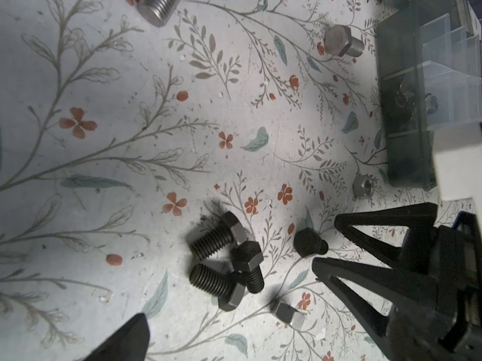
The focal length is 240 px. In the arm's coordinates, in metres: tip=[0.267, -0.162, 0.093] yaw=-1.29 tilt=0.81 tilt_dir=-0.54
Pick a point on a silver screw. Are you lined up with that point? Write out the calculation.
Silver screw: pixel (343, 44)
Spot straight below the gripper: (197, 282)
Offset right in the image ~ 0.133 m
Offset up in the image ~ 0.183 m
Image right, in the arm's axes = (cos(yaw), sin(yaw)) = (cos(-1.29), sin(-1.29)) = (0.277, -0.961)
Image up, in the arm's axes = (-sin(yaw), cos(yaw)) = (0.961, 0.277)
Move = offset right * image right + offset up * image up = 0.133 * (0.277, -0.961) + 0.183 * (0.961, 0.277) = (0.213, -0.077) m
New position = tip + move = (0.267, -0.162) + (0.213, -0.077) = (0.480, -0.239) m
Distance to move = sqrt(0.213**2 + (-0.077)**2) = 0.226 m
Lined up (within 0.02 m)? 0.226 >= 0.02, so no
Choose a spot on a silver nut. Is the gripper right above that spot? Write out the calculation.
Silver nut: pixel (285, 312)
Spot straight below the gripper: (197, 282)
Offset right in the image ~ 0.068 m
Offset up in the image ~ -0.033 m
Image right, in the arm's axes = (cos(yaw), sin(yaw)) = (cos(-1.29), sin(-1.29)) = (0.277, -0.961)
Image up, in the arm's axes = (-sin(yaw), cos(yaw)) = (0.961, 0.277)
Move = offset right * image right + offset up * image up = 0.068 * (0.277, -0.961) + (-0.033) * (0.961, 0.277) = (-0.013, -0.074) m
New position = tip + move = (0.267, -0.162) + (-0.013, -0.074) = (0.254, -0.236) m
Distance to move = sqrt((-0.013)**2 + (-0.074)**2) = 0.075 m
Lined up (within 0.02 m)? 0.075 >= 0.02, so no
